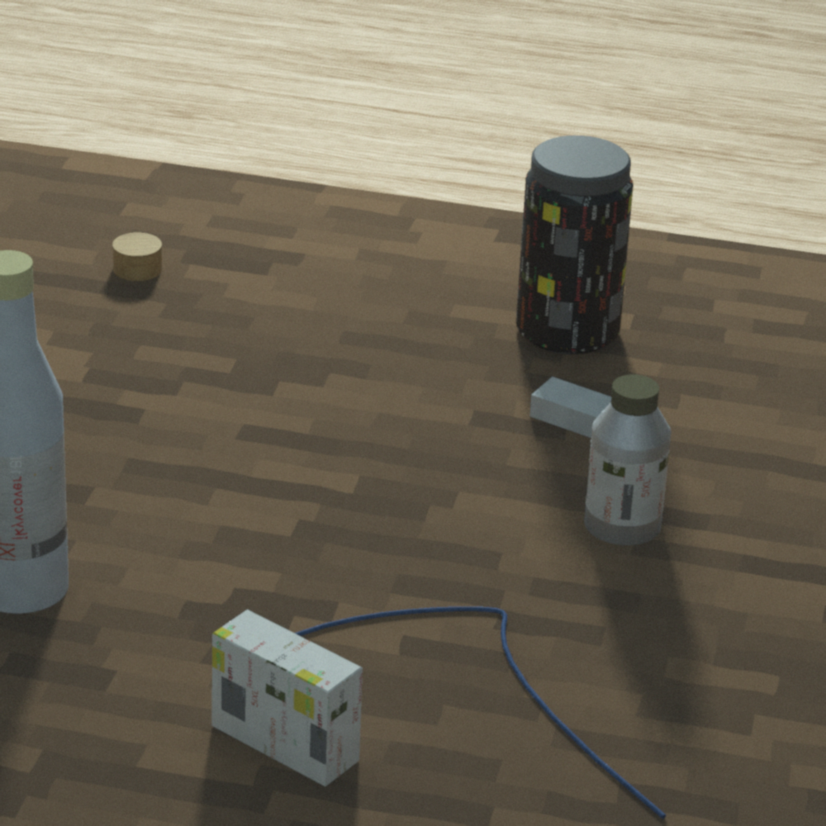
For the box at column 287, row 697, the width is 0.10m.
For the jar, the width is 0.08m.
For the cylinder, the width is 0.04m.
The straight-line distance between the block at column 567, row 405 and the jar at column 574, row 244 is 0.12m.
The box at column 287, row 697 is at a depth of 1.57m.
